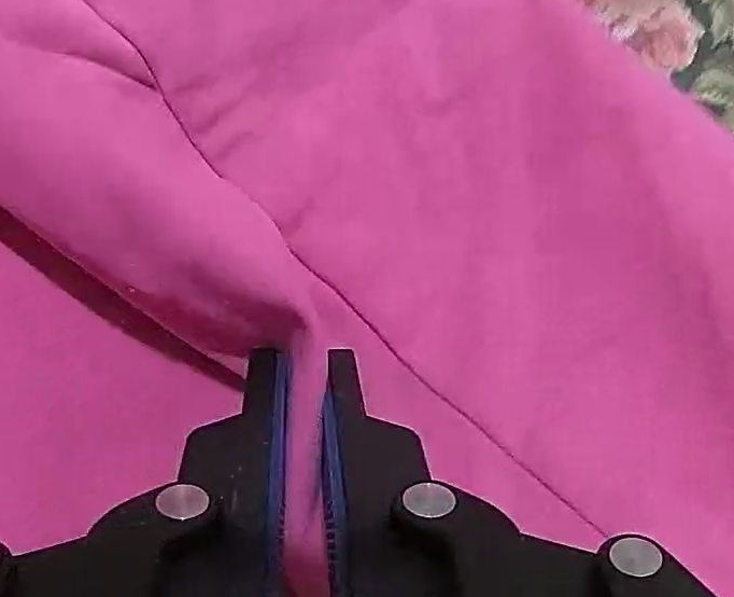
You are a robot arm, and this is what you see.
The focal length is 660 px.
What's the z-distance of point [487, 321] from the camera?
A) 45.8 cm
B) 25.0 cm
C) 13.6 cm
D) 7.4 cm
C) 13.6 cm
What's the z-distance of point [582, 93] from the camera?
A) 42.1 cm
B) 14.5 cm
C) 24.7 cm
B) 14.5 cm
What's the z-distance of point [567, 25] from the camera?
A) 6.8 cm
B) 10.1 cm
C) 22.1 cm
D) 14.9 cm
D) 14.9 cm
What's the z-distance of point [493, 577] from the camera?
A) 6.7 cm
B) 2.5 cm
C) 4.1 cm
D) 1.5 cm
A) 6.7 cm
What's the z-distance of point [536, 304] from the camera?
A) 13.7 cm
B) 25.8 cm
A) 13.7 cm
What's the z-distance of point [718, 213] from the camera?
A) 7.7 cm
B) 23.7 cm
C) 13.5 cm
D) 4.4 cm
C) 13.5 cm
